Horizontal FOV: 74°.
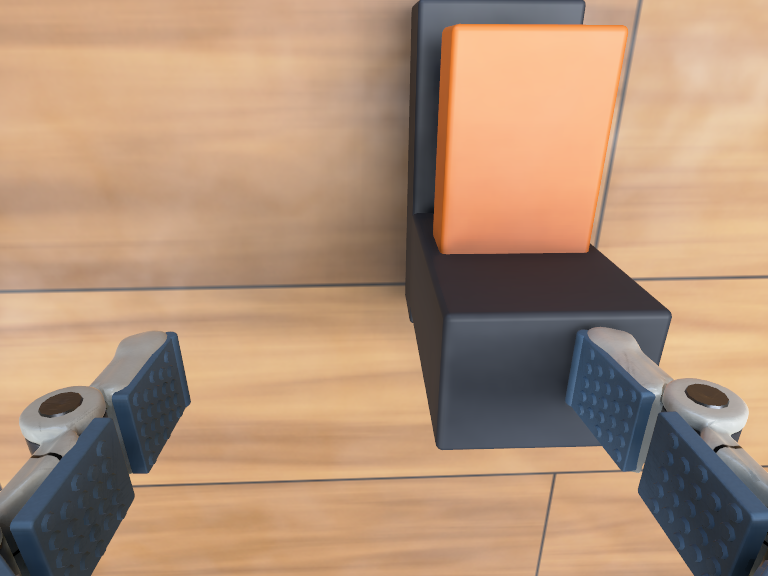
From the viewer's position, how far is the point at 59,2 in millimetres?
201

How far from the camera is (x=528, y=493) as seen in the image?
321mm

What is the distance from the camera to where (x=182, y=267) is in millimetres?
249

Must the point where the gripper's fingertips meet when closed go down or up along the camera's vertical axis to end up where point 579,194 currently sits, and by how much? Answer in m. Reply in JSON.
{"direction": "up", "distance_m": 0.049}

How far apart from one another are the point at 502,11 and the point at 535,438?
0.476 ft

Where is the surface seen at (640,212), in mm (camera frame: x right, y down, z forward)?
(123, -36, 246)

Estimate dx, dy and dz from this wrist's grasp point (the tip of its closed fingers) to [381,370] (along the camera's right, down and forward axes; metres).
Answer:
(-0.001, 0.025, 0.140)

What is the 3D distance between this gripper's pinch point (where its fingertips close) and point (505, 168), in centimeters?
7.0

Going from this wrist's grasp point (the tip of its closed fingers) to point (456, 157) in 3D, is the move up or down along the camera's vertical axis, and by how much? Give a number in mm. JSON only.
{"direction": "up", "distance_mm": 60}

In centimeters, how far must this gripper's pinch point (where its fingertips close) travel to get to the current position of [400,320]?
12.8

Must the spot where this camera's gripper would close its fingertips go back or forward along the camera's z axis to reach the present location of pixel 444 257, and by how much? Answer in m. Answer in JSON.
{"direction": "forward", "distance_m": 0.027}

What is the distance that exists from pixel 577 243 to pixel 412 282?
0.071 m

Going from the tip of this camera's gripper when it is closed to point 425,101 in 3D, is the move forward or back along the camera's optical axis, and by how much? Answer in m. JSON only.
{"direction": "forward", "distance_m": 0.054}

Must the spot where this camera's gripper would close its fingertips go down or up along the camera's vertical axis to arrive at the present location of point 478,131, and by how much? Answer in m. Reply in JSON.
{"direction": "up", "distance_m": 0.067}

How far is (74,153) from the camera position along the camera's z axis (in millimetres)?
225

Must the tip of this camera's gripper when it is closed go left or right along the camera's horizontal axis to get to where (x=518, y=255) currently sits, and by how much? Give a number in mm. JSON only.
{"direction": "right", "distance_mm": 44}

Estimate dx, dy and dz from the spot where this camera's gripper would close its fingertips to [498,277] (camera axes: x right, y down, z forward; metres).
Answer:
(0.034, -0.023, 0.013)

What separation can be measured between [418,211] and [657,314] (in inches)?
4.10

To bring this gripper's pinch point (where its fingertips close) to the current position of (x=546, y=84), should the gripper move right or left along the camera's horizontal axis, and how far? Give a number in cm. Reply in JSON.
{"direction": "right", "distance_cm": 4.7}

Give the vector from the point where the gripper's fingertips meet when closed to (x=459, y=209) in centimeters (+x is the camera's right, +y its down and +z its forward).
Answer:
(2.4, -4.5, 2.4)
